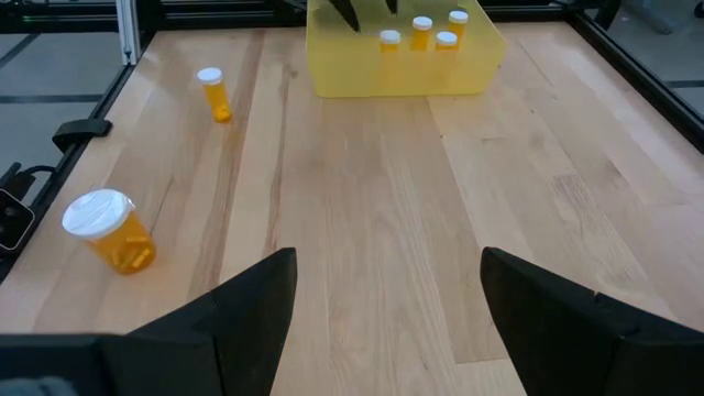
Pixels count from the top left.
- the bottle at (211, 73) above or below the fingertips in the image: Above.
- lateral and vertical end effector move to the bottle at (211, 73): 17.4 centimeters left; 4.8 centimeters up.
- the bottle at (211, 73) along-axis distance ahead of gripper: 33.1 centimeters.
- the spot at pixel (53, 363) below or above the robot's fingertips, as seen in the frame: Below.
